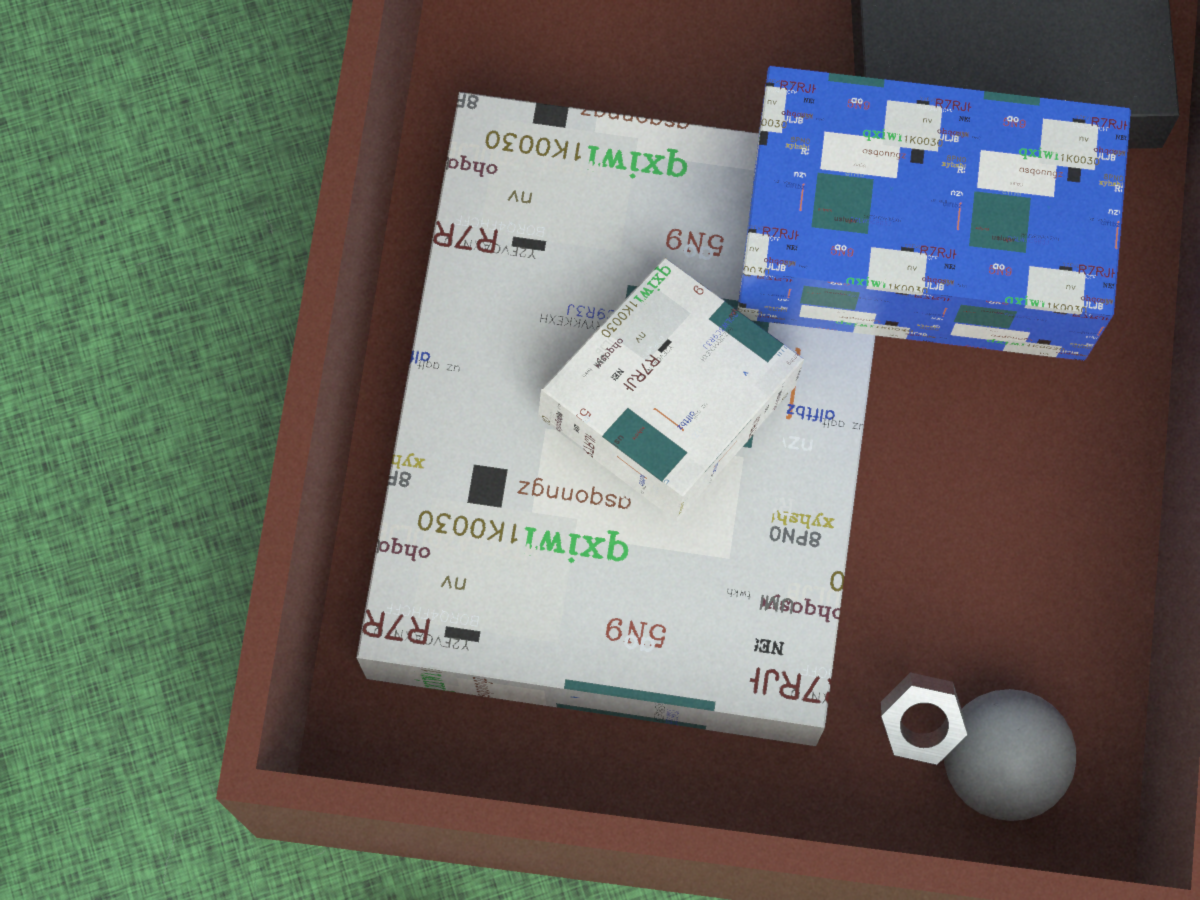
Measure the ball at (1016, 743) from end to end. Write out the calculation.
Actual size ≈ 5.5 cm
Endpoints: (990, 816), (1035, 695)
Apparent size = √((1035 − 990)² + (816 − 695)²) = 129 px
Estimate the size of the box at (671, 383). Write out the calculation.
Actual size ≈ 9.0 cm
Endpoints: (601, 464), (736, 310)
Apparent size = √((736 − 601)² + (464 − 310)²) = 205 px
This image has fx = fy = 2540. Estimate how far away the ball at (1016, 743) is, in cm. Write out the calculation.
Depth = focal length × actual size / apparent size = 2540 × 5.5 / 129 = 108.3 cm
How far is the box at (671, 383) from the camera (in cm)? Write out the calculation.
Depth = focal length × actual size / apparent size = 2540 × 9.0 / 205 = 111.5 cm
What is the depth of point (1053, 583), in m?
1.15
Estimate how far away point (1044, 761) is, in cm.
107.5
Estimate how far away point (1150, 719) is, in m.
1.12
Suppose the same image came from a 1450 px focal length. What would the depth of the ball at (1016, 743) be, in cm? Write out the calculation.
Depth = focal length × actual size / apparent size = 1450 × 5.5 / 129 = 61.8 cm
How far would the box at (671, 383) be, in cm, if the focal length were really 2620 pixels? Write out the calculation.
Depth = focal length × actual size / apparent size = 2620 × 9.0 / 205 = 115.0 cm
